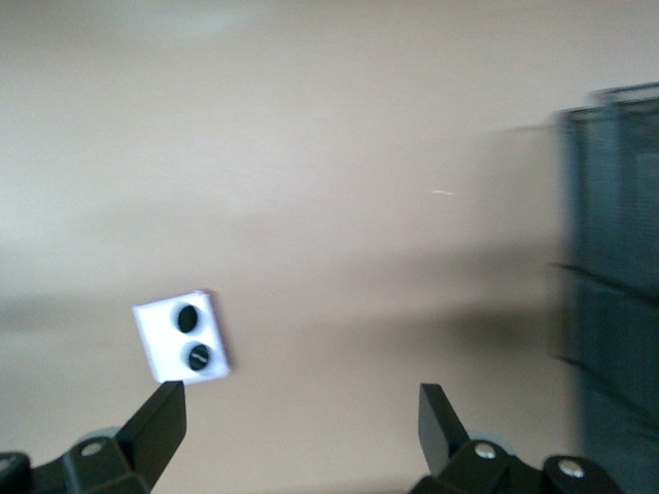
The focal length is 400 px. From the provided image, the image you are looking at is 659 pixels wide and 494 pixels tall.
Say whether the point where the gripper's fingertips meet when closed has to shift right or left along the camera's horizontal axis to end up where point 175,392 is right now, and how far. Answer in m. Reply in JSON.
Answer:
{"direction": "left", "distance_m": 0.045}

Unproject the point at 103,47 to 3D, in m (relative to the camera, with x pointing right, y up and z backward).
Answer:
(-0.225, 0.198, -0.389)

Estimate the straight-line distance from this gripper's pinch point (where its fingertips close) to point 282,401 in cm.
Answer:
26.4

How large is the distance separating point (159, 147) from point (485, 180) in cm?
31.5

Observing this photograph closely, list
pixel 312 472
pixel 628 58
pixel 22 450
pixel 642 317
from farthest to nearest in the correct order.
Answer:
pixel 22 450 > pixel 312 472 > pixel 628 58 > pixel 642 317

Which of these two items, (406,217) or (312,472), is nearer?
(406,217)

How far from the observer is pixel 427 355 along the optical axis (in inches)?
15.12

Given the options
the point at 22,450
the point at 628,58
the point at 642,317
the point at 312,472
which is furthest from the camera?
the point at 22,450

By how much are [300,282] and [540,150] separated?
0.251 metres

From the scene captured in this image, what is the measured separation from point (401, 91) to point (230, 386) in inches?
13.21

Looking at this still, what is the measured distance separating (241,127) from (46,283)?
0.269 metres

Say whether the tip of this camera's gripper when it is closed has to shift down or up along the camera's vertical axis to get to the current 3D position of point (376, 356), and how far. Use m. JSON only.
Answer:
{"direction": "down", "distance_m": 0.046}

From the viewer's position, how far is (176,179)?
394 millimetres

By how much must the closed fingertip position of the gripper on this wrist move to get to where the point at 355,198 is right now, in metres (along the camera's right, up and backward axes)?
(0.033, 0.107, -0.212)

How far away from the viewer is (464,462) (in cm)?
10.1

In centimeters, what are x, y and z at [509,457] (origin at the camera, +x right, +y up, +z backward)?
(4.6, -5.5, -10.3)

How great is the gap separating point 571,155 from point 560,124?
31mm

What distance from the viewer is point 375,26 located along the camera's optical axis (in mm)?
359

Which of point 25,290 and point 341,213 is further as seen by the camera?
point 25,290

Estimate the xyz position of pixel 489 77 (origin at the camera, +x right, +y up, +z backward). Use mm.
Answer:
(140, 152, -352)

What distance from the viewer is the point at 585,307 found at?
1.081 feet

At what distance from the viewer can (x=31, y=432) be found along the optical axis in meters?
0.442

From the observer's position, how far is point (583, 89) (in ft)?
1.129

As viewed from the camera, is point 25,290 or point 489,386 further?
point 25,290

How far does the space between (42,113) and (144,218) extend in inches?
5.92

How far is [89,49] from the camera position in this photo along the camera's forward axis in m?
0.390

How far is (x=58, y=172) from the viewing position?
40.7 cm
